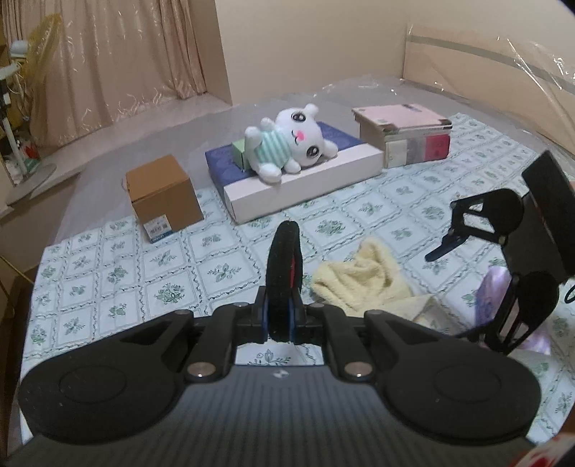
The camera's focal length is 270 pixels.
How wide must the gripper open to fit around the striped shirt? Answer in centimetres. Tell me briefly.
About 6.0 cm across.
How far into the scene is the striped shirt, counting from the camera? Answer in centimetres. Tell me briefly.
About 48.7 cm.
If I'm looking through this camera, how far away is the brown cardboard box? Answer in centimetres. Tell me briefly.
Close to 46.2 cm.
